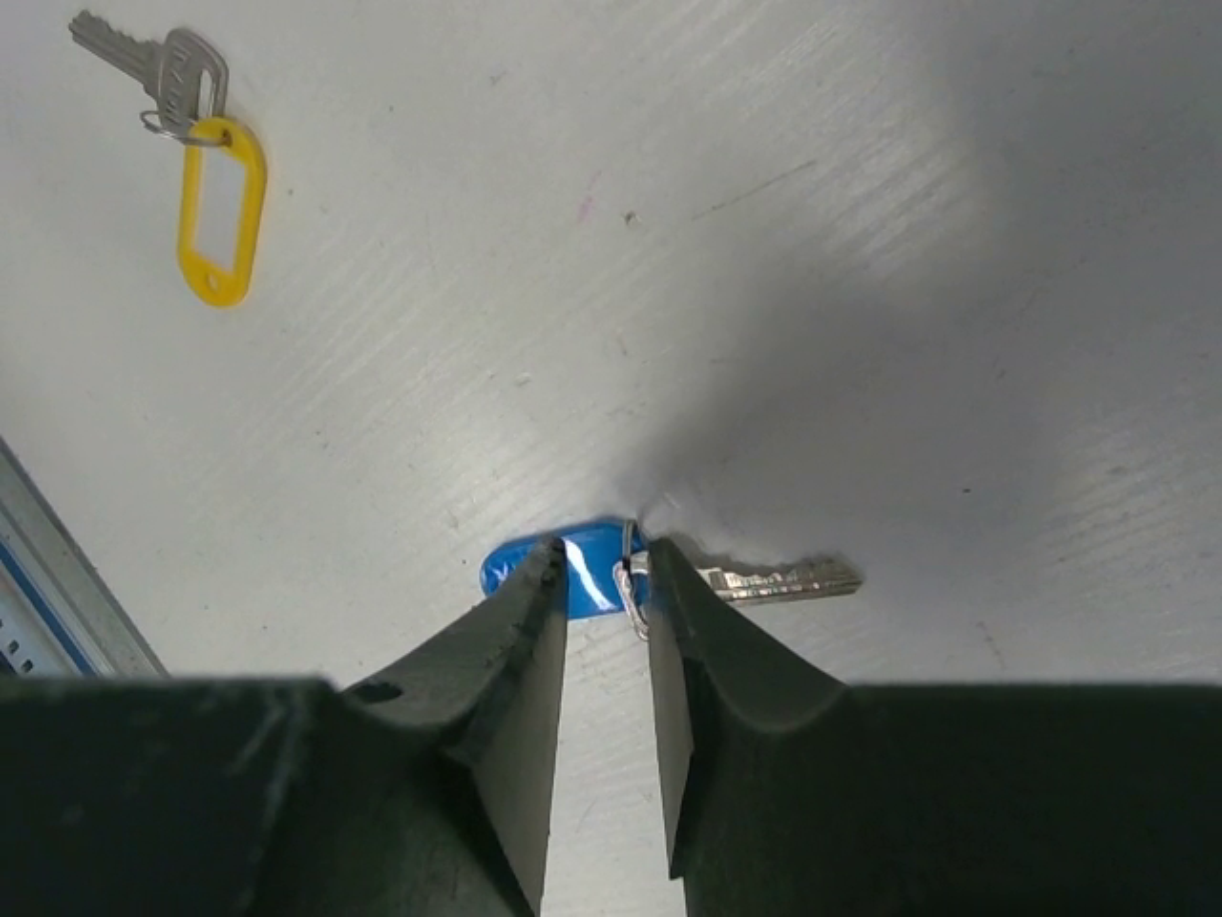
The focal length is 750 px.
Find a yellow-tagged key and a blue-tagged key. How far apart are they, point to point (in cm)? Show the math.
Yellow-tagged key: pixel (222, 176), depth ≈ 18.2 cm
Blue-tagged key: pixel (592, 543), depth ≈ 17.1 cm
Gap across the image ≈ 12.8 cm
Depth gap = 18.2 - 17.1 = 1.1 cm
Total distance = √(gap across the image² + depth gap²) = √(12.8² + 1.1²) = 12.8 cm
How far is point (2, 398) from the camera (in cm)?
26.5
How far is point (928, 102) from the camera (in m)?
0.12
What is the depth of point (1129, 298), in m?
0.11
